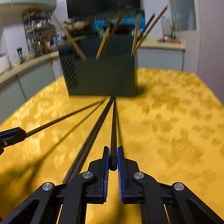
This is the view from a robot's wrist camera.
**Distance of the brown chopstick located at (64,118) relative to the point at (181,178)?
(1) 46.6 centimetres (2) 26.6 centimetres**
(2)

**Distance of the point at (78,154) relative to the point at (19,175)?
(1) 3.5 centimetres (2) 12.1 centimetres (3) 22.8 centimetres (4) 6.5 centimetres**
(2)

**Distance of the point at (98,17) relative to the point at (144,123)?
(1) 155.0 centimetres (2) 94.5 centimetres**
(1)

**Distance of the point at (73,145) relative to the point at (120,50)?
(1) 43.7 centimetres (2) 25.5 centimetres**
(2)

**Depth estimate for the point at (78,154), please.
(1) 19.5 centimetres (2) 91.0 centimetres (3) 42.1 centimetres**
(1)

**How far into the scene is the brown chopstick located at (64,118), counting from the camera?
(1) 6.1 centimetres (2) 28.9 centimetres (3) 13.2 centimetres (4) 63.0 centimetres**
(2)

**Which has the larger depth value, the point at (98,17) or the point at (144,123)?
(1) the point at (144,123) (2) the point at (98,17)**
(2)

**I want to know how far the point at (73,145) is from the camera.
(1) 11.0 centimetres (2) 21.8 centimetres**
(2)

